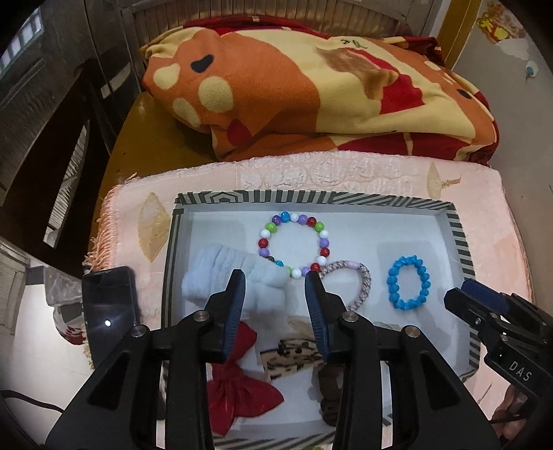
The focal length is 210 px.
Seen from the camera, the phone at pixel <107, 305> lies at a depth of 0.153 m.
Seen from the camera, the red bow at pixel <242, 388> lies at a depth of 0.129 m.
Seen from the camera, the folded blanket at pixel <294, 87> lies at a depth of 0.159 m.
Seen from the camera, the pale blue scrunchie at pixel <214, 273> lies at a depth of 0.149 m.
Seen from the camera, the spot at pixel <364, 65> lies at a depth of 0.188 m.
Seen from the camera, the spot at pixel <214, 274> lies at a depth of 0.148 m.
